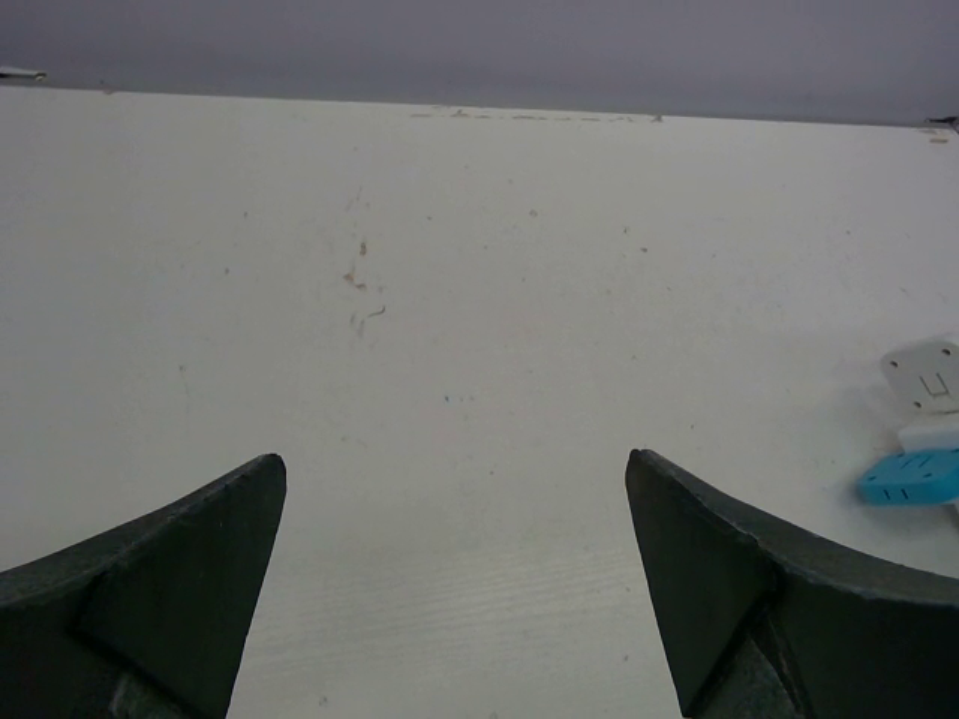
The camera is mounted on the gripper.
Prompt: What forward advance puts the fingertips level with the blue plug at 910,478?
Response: 12.5 centimetres

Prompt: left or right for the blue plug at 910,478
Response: right

